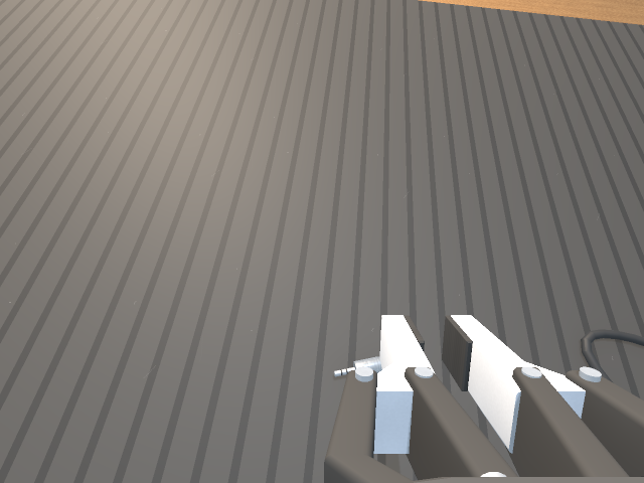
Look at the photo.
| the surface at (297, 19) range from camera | 449 mm |
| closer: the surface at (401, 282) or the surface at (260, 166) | the surface at (401, 282) |
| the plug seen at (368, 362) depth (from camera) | 233 mm |
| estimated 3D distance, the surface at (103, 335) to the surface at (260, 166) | 179 mm |
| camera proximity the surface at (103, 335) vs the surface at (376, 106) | the surface at (103, 335) |
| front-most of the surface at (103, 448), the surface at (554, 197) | the surface at (103, 448) |
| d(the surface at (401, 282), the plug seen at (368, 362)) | 70 mm |
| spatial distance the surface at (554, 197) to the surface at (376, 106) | 189 mm |
